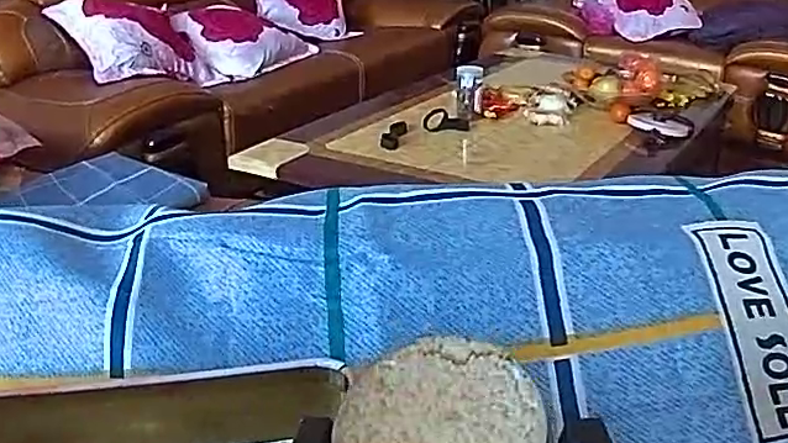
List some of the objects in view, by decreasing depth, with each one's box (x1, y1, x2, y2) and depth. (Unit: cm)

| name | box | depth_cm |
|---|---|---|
| pink floral pillow | [170, 2, 317, 85] | 231.0 |
| wooden coffee table | [230, 56, 730, 190] | 152.5 |

